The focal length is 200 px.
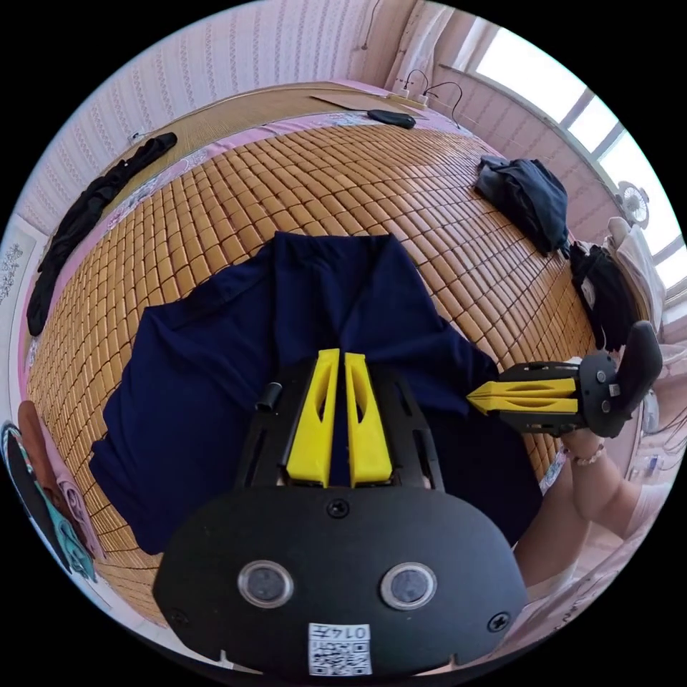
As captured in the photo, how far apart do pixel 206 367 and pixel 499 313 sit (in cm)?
39.7

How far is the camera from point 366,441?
7.1 cm

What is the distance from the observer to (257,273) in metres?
0.21

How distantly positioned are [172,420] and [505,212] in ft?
2.38

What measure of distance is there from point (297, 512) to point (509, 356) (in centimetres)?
32.3

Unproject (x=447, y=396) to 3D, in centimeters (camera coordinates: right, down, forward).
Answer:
(11.4, 5.4, 20.8)

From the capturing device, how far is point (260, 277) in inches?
8.35

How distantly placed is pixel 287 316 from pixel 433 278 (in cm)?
19.8

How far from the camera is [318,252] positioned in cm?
22.3

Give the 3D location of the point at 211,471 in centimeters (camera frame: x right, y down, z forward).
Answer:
(-14.4, 13.0, 16.0)

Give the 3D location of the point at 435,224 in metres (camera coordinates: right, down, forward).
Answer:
(0.146, -0.207, 0.277)

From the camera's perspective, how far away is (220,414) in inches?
6.91

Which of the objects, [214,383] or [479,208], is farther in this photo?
[479,208]

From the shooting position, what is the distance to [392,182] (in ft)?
0.95

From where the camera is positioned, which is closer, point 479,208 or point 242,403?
point 242,403

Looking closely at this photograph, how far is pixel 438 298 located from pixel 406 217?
0.473 ft

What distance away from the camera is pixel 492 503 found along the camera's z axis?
0.614ft

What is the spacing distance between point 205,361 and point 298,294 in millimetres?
124

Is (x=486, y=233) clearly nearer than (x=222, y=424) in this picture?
No

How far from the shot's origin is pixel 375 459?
0.213 feet

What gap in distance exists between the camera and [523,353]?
0.807ft
